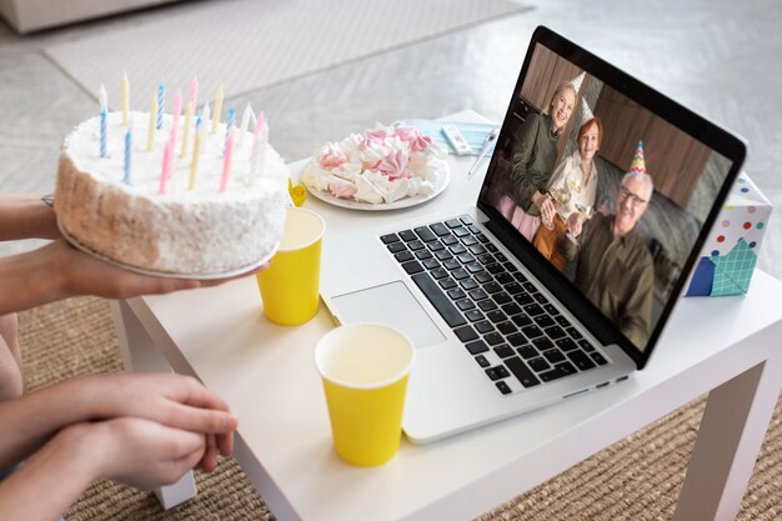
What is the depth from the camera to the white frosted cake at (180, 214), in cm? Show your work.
Edge pixels: (54, 195), (288, 195)
Real size across the line of sight ~ 20.5 cm
Size in pixels = 288 - 54 = 234 px
Focal length ~ 810 px
Depth = focal length * real size / size in pixels = 810 * 20.5 / 234 = 71.0 cm
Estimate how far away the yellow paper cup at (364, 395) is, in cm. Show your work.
Edge pixels: (364, 323), (364, 468)
Real size across the line of sight ~ 12.2 cm
Size in pixels = 468 - 323 = 145 px
Depth = focal length * real size / size in pixels = 810 * 12.2 / 145 = 68.2 cm
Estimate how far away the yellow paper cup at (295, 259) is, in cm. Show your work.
Edge pixels: (294, 207), (285, 326)
Real size across the line of sight ~ 12.4 cm
Size in pixels = sqrt((294 - 285)**2 + (326 - 207)**2) = 119 px
Depth = focal length * real size / size in pixels = 810 * 12.4 / 119 = 84.4 cm
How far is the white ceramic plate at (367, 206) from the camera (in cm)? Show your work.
Edge pixels: (307, 191), (450, 181)
Real size across the line of sight ~ 18.4 cm
Size in pixels = sqrt((450 - 307)**2 + (191 - 181)**2) = 143 px
Depth = focal length * real size / size in pixels = 810 * 18.4 / 143 = 104.2 cm
